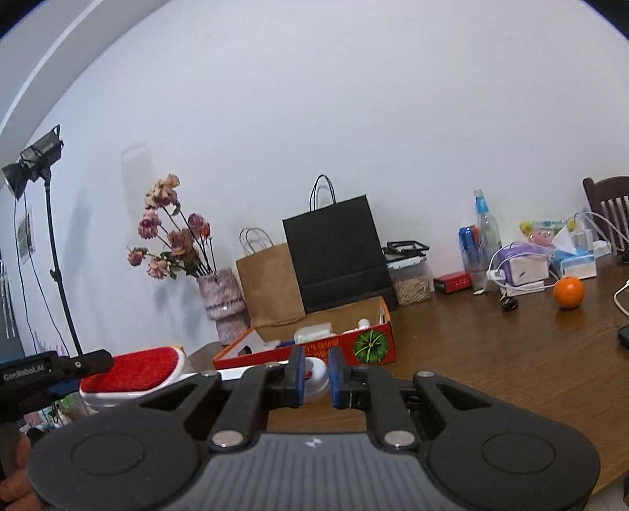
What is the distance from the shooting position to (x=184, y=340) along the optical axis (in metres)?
1.099

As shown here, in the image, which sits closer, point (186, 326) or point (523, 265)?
point (523, 265)

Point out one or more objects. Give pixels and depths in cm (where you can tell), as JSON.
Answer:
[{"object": "red cardboard box", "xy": [354, 346], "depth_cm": 46.5}, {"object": "wooden table", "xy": [491, 354], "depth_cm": 36.8}, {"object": "black paper bag", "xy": [334, 256], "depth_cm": 80.5}, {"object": "brush", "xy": [317, 377]}]

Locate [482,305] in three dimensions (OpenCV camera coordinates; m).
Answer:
(0.376, 0.049, 0.582)

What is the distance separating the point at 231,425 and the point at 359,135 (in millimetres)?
937

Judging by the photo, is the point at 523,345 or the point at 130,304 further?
the point at 130,304

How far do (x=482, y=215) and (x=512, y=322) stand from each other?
1.464ft

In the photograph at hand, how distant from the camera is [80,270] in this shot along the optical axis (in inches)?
47.23

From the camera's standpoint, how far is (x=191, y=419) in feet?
0.210

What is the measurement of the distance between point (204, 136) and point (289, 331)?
78.8cm

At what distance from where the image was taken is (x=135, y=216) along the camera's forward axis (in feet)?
3.487

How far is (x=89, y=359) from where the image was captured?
0.567ft

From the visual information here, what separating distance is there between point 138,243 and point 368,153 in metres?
0.978

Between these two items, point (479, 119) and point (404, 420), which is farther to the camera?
point (479, 119)

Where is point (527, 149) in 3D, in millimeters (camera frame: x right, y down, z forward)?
(711, -450, 713)

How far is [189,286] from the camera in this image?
105.1 cm

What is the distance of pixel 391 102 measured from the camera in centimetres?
79.4

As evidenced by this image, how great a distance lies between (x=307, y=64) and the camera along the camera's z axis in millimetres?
823
